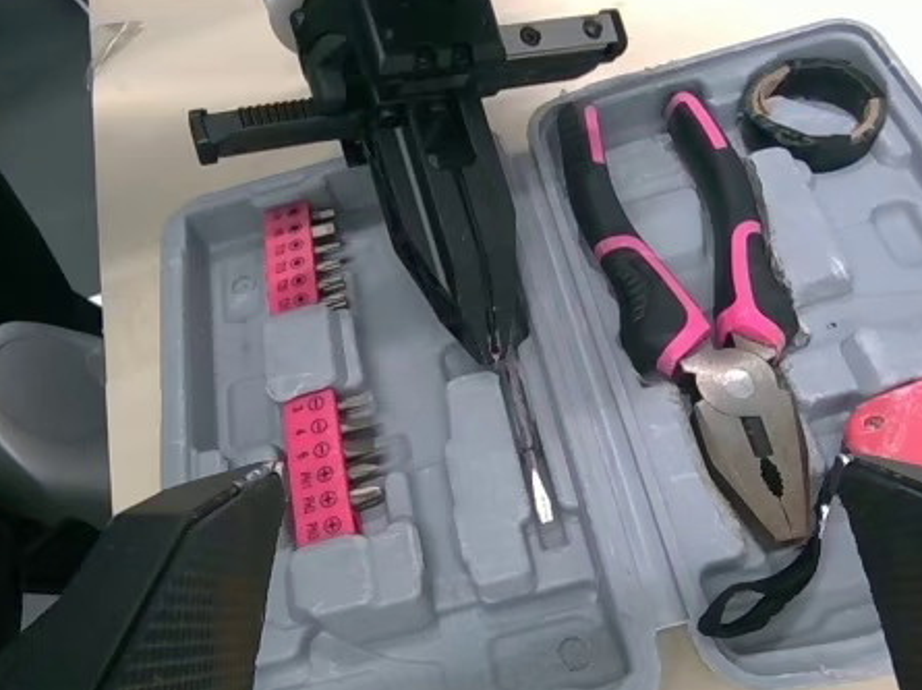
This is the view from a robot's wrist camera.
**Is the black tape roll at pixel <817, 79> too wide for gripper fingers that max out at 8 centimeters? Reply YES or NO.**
NO

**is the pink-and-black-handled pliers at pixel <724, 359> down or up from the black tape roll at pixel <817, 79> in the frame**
Down

